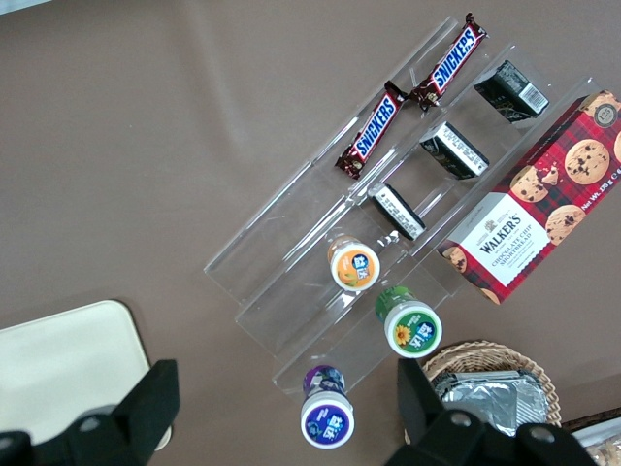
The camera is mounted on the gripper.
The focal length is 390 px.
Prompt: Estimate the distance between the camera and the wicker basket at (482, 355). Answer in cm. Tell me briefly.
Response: It's roughly 57.3 cm from the lens.

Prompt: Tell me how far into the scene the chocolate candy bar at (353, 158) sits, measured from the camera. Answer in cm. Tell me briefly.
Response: Estimated at 51.4 cm.

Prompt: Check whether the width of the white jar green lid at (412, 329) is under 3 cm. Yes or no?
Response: no

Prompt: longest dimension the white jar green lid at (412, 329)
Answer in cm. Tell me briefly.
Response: Roughly 8.0 cm at its longest.

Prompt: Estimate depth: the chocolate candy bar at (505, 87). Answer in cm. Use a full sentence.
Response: The camera is 42.5 cm from the chocolate candy bar at (505, 87).

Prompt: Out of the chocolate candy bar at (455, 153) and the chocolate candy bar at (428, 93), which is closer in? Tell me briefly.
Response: The chocolate candy bar at (455, 153) is in front.

